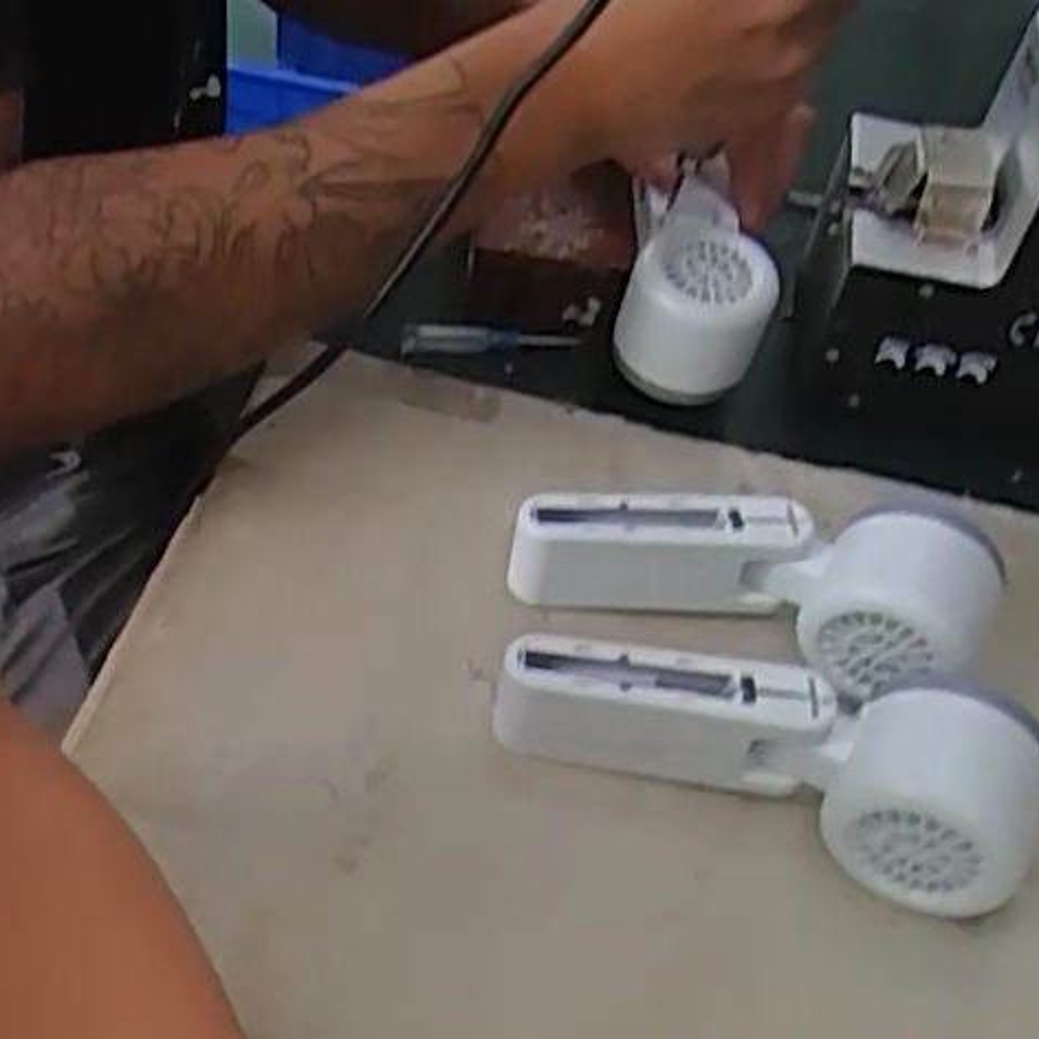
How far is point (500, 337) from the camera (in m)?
0.59
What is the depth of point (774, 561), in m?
0.45
